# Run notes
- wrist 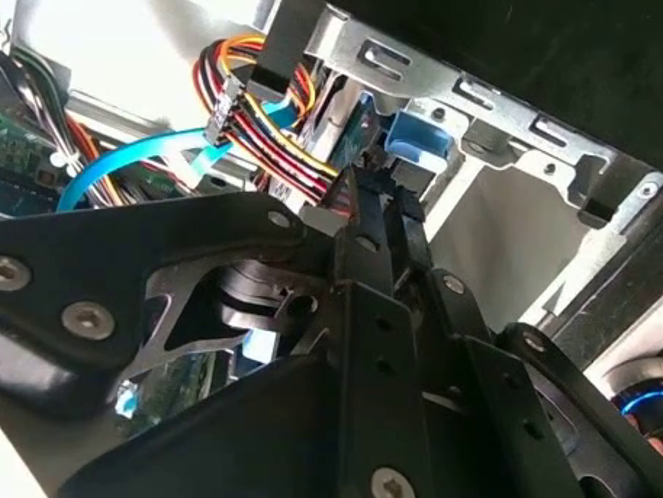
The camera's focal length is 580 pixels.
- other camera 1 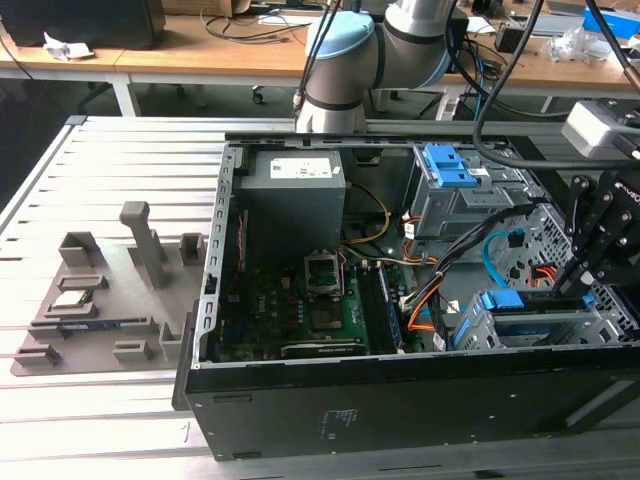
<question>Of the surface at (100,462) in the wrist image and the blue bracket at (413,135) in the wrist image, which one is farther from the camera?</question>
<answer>blue bracket at (413,135) in the wrist image</answer>
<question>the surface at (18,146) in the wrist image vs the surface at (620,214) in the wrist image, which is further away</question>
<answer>surface at (18,146) in the wrist image</answer>
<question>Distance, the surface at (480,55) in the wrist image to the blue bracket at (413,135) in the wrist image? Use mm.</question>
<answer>31</answer>
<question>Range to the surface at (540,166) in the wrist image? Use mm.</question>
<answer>157</answer>
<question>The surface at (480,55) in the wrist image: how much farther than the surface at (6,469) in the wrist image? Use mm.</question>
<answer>57</answer>
